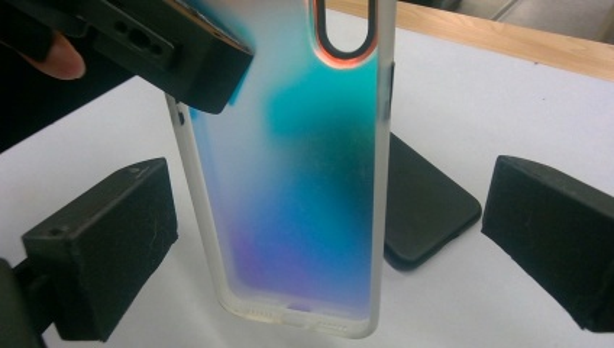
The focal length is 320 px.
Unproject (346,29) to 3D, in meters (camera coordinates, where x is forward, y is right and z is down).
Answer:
(0.421, 0.055, -0.195)

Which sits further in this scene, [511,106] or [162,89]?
[511,106]

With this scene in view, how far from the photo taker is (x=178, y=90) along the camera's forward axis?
0.096 m

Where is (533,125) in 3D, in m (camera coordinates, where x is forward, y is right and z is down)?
(0.268, 0.196, -0.042)

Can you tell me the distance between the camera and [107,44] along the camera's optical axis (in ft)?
0.291

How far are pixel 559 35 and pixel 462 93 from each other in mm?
181

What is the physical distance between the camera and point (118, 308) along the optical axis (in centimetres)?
6.5

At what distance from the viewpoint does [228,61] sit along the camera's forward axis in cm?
9.7

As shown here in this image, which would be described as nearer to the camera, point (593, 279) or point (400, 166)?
point (593, 279)

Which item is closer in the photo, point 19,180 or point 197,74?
point 197,74

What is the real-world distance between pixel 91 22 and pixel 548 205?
12.3 cm

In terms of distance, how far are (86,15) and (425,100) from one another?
0.289 meters

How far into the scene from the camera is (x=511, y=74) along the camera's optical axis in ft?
1.023

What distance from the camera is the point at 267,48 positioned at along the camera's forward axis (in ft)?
0.349

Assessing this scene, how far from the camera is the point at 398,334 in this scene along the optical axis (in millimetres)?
188

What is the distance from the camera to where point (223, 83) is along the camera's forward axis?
101 millimetres

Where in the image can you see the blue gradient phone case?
(290, 166)
